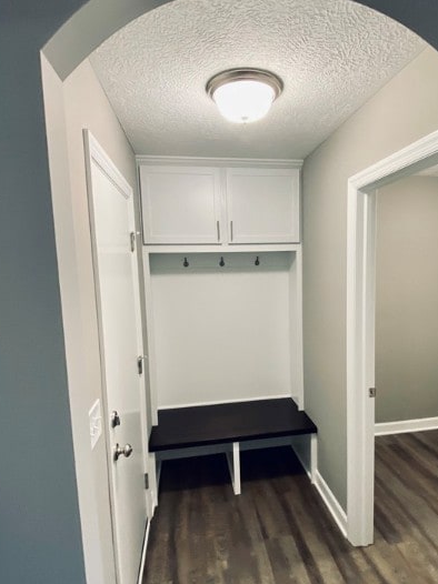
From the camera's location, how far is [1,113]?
0.64 meters

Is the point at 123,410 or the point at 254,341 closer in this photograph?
the point at 123,410

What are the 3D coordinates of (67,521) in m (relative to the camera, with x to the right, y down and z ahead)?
(-0.32, 0.49, 0.71)

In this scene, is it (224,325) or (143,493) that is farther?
(224,325)

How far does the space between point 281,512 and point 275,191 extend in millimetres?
2240

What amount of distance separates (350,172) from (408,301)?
5.69 feet

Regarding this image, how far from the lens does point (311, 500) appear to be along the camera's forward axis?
85.3 inches

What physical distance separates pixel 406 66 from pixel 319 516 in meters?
2.48

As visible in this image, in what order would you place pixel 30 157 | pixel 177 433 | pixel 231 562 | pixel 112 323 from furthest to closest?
pixel 177 433 → pixel 231 562 → pixel 112 323 → pixel 30 157

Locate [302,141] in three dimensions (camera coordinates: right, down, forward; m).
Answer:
(0.54, -0.94, 2.02)

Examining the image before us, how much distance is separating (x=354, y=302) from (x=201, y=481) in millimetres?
1817

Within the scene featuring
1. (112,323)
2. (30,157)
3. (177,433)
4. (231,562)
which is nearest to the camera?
(30,157)

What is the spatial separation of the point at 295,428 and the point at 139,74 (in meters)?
2.25

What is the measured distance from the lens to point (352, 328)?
1.70 meters

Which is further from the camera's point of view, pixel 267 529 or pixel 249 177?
pixel 249 177

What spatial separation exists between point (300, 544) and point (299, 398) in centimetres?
98

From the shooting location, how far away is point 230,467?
2.45 meters

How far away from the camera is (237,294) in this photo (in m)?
2.74

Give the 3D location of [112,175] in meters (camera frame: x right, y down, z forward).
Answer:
(-0.45, -0.50, 1.48)

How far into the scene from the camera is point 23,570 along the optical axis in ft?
2.34

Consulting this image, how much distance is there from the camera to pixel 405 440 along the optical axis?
9.22 ft

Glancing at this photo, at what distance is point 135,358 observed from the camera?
185 cm

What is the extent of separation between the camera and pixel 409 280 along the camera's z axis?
283cm
